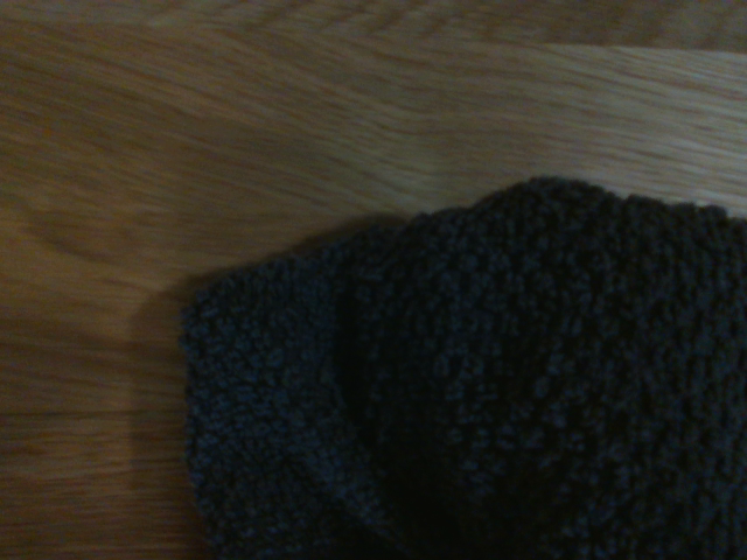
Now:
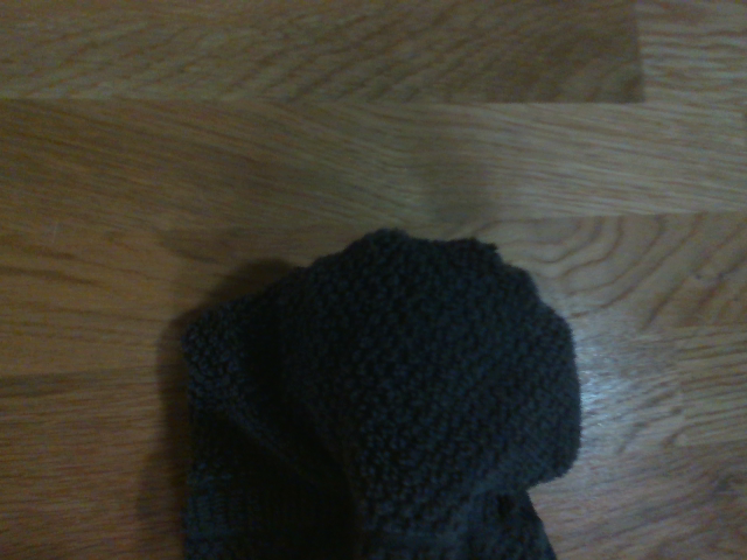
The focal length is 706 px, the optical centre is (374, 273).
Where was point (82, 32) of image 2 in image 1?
out of view
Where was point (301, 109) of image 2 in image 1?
[263, 40]
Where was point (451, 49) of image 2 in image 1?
out of view
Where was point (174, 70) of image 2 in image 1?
out of view
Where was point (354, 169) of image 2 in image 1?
[336, 134]
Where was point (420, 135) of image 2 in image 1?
[440, 88]
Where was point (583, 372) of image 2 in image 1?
hidden
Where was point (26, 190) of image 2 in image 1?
out of view
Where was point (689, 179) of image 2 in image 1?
out of view
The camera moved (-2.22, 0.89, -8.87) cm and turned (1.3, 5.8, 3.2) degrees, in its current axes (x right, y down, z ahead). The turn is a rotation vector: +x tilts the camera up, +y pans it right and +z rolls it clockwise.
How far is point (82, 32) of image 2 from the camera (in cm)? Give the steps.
In image 1: out of view, so can't triangulate
Estimated depth ≈ 25.6 cm
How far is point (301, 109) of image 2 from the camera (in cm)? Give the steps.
In image 1: (263, 40)
Lens distortion: small
With the camera's turn undone = (263, 40) rotated by (-1.3, -5.8, -3.2) degrees = (177, 61)
Parallax in x = 177 - 301 = -124 px
Pixels from centre = 177 - 374 = -197 px
Depth = (focal length * move right - pixels from centre * move ahead) / parallax = (706 * (-2.22) - (-197) * (-8.87)) / (-124) = (-1567.32 - 1747.39) / (-124) = -3314.71 / (-124) = 26.7 cm
